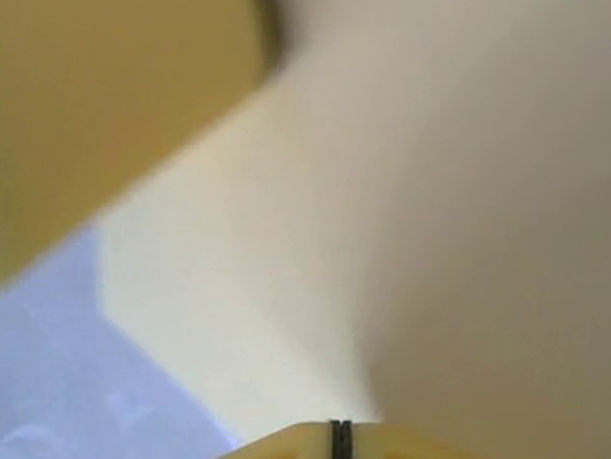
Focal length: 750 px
Operator: The spot at pixel (23,113) — depth?
Robot: 0.06 meters.
Operator: For the log: distance between the spot at pixel (451,410) and the spot at pixel (201,194)?
A) 0.05 meters B) 0.03 meters C) 0.02 meters
Robot: A) 0.05 meters
Operator: Depth order question: does the spot at pixel (188,396) come after the spot at pixel (451,410) going away from the camera?
A) Yes B) No
Robot: A) Yes
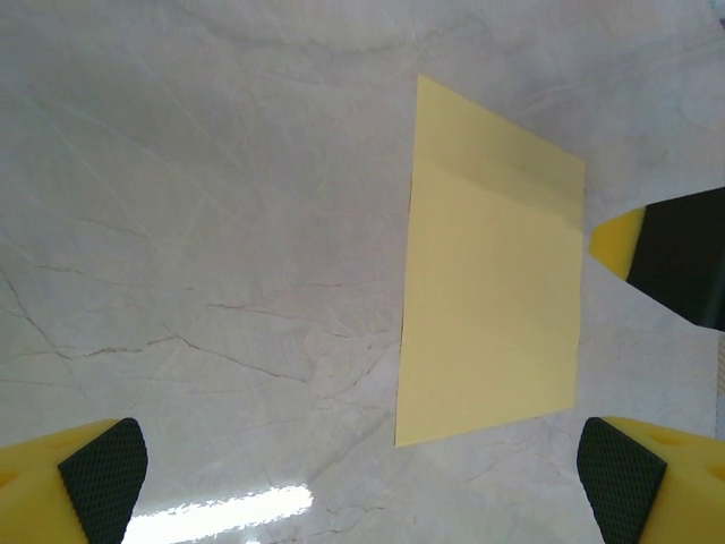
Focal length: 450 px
Operator: The spot at pixel (242,311) — depth?
A) 0.06 meters B) 0.10 meters C) 0.30 meters D) 0.18 meters
Robot: D) 0.18 meters
Operator: For the log: distance between the spot at pixel (562,324) and the spot at pixel (683,340)?
A) 0.30 meters B) 0.19 meters C) 0.08 meters D) 0.12 meters
Robot: A) 0.30 meters
Operator: Depth order question: does the spot at pixel (376,359) come after the spot at pixel (512,90) going away from the camera?
A) No B) Yes
Robot: A) No
